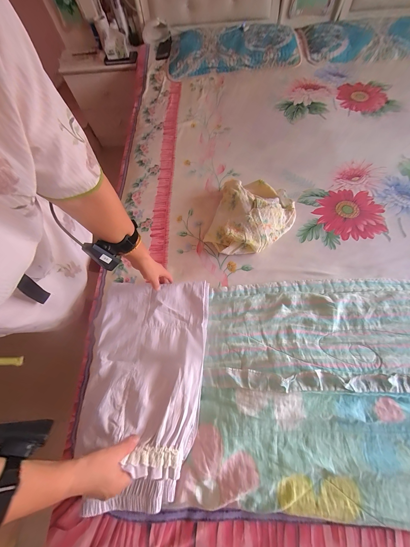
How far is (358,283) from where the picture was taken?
569 millimetres

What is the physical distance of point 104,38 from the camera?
1.085m

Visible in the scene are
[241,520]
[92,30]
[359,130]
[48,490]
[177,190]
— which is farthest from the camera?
[92,30]

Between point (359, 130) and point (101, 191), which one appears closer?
point (101, 191)

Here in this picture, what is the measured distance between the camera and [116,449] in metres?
0.336

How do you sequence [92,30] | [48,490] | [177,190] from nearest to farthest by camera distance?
[48,490], [177,190], [92,30]

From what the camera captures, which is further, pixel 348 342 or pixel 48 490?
pixel 348 342

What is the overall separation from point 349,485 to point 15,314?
79.3 centimetres

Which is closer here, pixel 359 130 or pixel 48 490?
pixel 48 490

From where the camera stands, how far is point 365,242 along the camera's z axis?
2.082 ft

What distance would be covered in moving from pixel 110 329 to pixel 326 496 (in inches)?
22.65

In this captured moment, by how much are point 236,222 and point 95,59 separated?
144.0cm

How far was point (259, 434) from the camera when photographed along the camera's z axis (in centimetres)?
39.9

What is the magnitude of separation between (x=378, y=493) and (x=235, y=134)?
1.171 metres

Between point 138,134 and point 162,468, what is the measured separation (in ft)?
3.784

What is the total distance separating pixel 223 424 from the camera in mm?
402

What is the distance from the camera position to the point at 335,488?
380 mm

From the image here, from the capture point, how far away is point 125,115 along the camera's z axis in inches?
48.35

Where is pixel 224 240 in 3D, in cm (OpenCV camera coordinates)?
(6.1, -10.5, 63.0)

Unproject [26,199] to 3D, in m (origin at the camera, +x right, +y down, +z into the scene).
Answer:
(-0.201, -0.083, 0.220)

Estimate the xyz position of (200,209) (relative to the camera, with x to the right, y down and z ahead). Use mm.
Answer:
(-15, -239, 731)

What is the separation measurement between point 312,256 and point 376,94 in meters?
1.086

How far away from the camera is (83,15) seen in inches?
42.43
